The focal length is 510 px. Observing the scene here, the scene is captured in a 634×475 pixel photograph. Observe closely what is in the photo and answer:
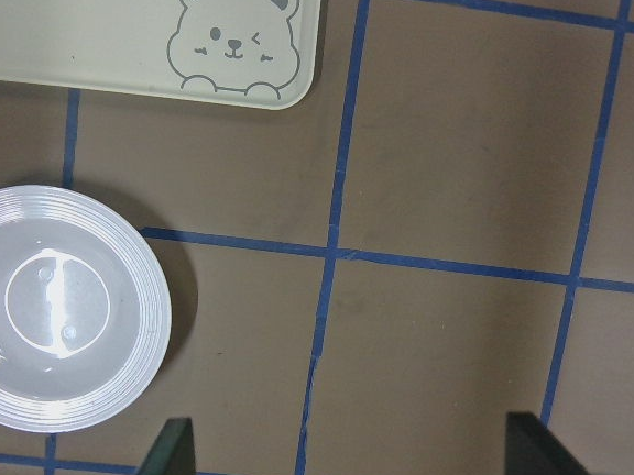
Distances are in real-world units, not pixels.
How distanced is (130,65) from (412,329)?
0.355 m

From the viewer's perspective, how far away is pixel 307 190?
0.474m

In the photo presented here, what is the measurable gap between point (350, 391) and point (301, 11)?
35.8cm

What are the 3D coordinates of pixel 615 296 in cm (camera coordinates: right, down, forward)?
(29.3, 5.8, 50.6)

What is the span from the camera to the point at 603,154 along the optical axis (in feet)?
1.593

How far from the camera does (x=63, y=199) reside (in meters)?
0.432

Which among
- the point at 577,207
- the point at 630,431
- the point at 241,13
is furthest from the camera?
the point at 630,431

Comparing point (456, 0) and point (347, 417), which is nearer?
point (456, 0)

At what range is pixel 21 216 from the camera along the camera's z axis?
435 mm

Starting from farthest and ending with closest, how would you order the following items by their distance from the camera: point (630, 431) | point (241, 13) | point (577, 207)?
1. point (630, 431)
2. point (577, 207)
3. point (241, 13)

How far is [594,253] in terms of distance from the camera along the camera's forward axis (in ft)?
1.636

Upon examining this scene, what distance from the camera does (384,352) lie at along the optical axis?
500 millimetres

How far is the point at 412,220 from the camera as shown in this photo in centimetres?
48.4

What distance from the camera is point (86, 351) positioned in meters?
0.476

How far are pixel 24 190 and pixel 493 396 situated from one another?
1.559 feet

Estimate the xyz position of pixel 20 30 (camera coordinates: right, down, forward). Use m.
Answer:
(-0.256, -0.179, 0.437)

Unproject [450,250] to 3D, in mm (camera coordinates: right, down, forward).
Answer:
(127, 12, 490)

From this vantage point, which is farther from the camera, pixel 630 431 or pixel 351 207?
pixel 630 431

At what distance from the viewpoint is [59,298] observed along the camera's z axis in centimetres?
46.8

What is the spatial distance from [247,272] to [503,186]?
0.834 ft

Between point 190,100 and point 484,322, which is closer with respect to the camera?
point 190,100

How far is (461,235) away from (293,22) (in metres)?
0.248

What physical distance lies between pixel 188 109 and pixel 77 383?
27.3 cm
